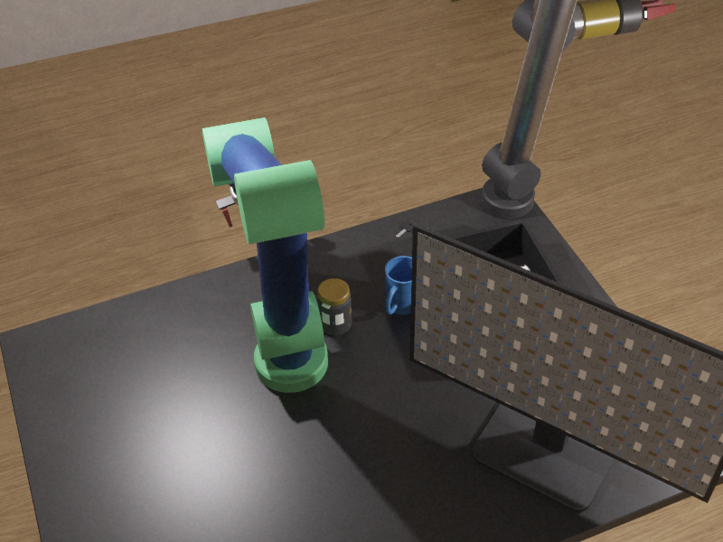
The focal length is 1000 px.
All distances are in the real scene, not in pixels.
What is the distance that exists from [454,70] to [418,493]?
2.578 meters

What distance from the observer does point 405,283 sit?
1.879 m

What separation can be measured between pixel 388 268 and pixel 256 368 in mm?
319

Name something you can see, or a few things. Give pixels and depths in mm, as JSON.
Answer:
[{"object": "jar", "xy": [334, 306], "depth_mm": 1850}]

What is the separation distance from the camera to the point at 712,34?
4.085 metres

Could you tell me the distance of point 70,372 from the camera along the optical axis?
6.123ft

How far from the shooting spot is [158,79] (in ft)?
12.960

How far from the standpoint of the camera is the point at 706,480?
60.43 inches

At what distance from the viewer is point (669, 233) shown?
130.33 inches

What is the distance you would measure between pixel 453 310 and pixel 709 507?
138.5 centimetres

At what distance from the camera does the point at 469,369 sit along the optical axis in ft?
5.548

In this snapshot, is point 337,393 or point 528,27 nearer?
point 337,393

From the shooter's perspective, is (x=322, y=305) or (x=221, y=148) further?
(x=322, y=305)

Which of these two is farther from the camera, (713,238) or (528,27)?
(713,238)

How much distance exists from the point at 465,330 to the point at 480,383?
126 millimetres

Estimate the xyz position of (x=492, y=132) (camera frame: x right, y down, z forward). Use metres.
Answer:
(0.487, -0.514, 3.687)

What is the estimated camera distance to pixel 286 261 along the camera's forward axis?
1528mm

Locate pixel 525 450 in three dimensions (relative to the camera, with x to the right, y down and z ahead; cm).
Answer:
(28.3, 31.0, 171.9)
